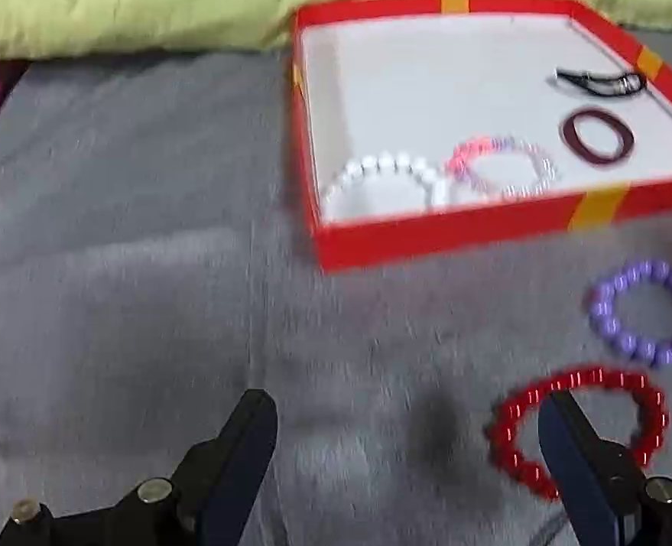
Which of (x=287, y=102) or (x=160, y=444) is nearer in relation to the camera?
(x=160, y=444)

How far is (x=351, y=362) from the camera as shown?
185 millimetres

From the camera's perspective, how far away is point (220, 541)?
6.9 cm

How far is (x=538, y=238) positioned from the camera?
0.693 feet

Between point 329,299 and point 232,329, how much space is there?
0.04 m

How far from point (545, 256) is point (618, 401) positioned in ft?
0.26

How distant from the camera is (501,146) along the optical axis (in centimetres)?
25.0

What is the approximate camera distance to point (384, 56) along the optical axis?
33.3 cm

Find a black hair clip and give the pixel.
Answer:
(604, 82)

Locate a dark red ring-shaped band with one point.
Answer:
(598, 138)

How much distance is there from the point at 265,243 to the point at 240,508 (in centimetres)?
16.4

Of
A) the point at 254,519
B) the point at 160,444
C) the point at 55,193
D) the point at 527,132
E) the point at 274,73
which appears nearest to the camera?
the point at 254,519

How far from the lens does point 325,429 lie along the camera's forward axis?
168 mm

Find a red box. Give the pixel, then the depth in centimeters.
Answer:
[527, 219], 20.1 centimeters

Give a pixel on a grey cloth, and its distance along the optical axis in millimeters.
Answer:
(99, 326), 212 millimeters

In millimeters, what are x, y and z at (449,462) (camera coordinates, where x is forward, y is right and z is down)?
(154, 39, 68)

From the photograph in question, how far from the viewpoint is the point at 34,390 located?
0.19 metres

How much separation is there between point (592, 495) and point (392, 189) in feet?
0.63

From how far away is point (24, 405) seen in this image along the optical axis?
0.19m

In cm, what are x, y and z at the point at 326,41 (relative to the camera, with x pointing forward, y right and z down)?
(36.2, -1.3, -19.4)

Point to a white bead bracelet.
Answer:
(386, 188)

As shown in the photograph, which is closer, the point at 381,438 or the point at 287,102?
the point at 381,438

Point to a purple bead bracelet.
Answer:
(646,314)
